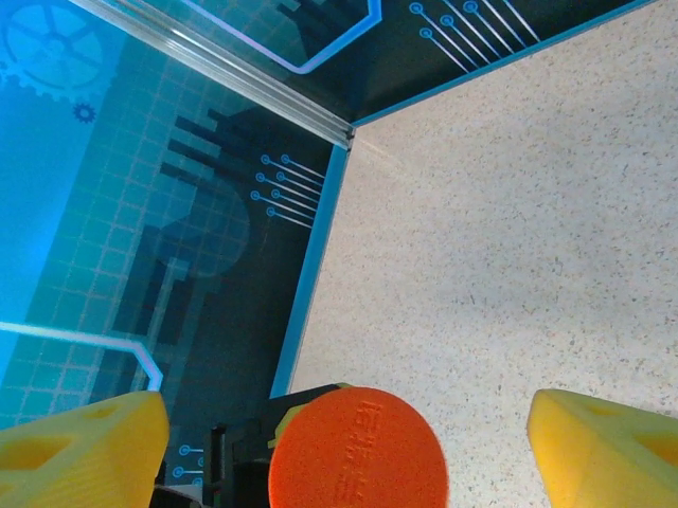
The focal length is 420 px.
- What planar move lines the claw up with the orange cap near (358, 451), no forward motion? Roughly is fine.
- 0 centimeters right, then 3 centimeters down
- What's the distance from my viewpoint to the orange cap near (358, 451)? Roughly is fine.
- 12 centimeters
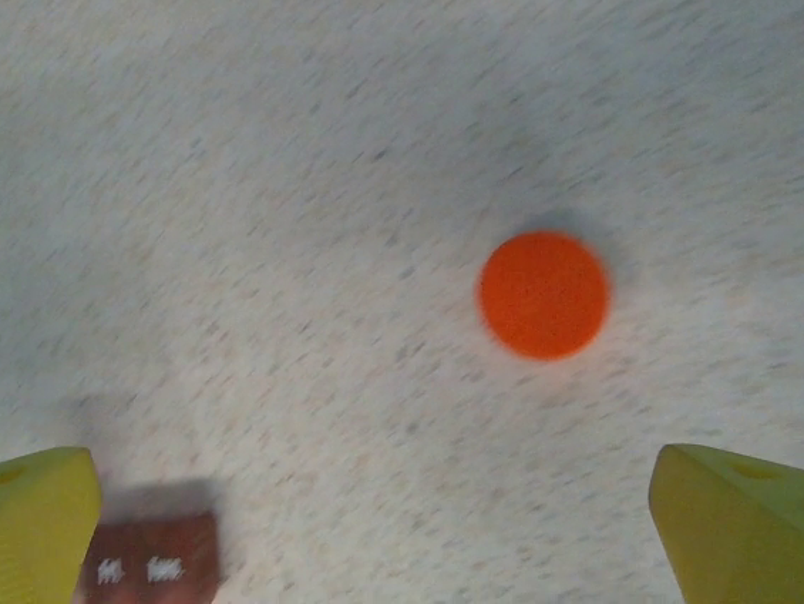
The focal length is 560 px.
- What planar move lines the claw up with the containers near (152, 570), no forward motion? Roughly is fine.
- 9 centimeters left, then 15 centimeters down
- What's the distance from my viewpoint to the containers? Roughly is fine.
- 24 centimeters
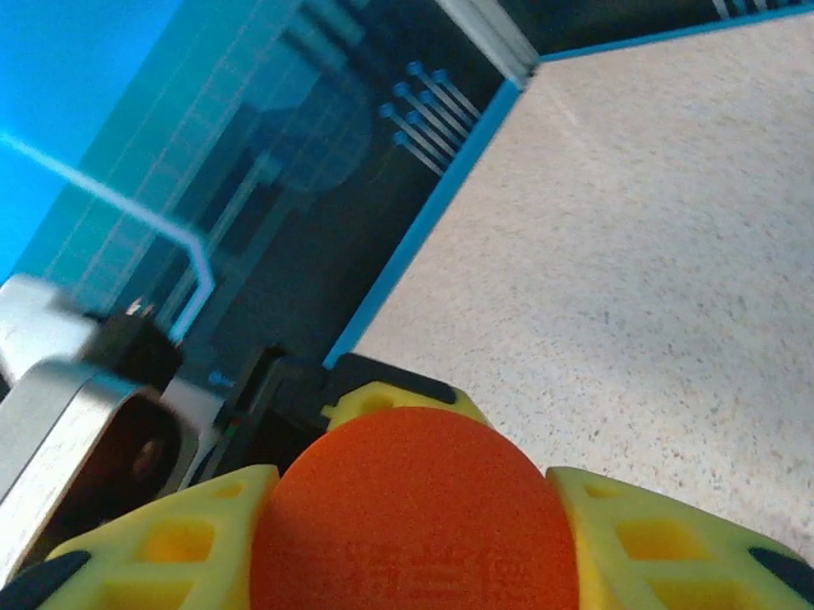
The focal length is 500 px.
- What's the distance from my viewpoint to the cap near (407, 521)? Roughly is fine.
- 7 centimeters
